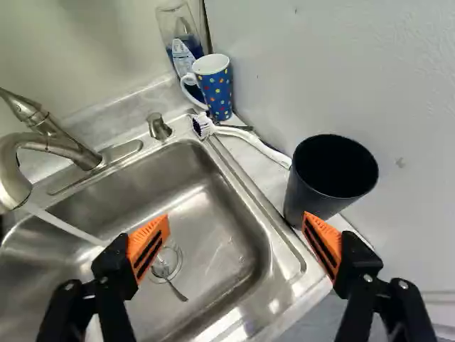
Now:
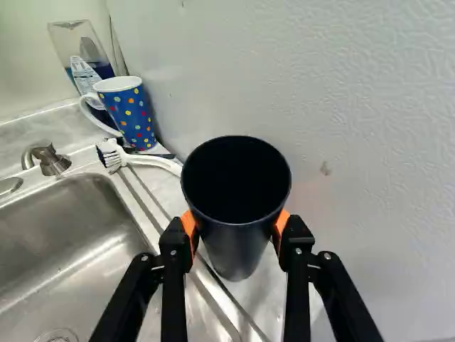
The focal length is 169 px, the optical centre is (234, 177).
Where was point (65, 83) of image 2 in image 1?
[162, 60]
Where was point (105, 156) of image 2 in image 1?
[201, 127]
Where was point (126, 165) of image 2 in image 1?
[213, 134]
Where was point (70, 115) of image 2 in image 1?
[167, 88]
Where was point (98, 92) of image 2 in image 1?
[197, 74]
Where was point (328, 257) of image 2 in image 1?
moved
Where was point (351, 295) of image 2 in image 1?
on the gripper
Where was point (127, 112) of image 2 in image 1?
[217, 90]
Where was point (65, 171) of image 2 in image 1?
[169, 137]
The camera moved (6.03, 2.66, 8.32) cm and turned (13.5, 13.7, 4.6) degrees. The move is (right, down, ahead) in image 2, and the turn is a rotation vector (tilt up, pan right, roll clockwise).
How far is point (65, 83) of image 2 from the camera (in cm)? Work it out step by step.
Match in image 1: (162, 60)
Lens distortion: too large to triangulate
Depth ≈ 37.9 cm
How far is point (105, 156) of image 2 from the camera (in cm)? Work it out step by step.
Match in image 1: (201, 127)
Lens distortion: small
With the camera's turn undone = (201, 127) rotated by (-13.5, -13.7, -4.6) degrees = (156, 171)
Shift in x = 156 - 105 = 51 px
Pixels from centre = 156 - 234 = -78 px
Depth = (focal length * move right - pixels from centre * move ahead) / shift = (169 * 6.03 - (-78) * 8.32) / 51 = (1019.07 - (-648.96)) / 51 = 1668.03 / 51 = 32.7 cm
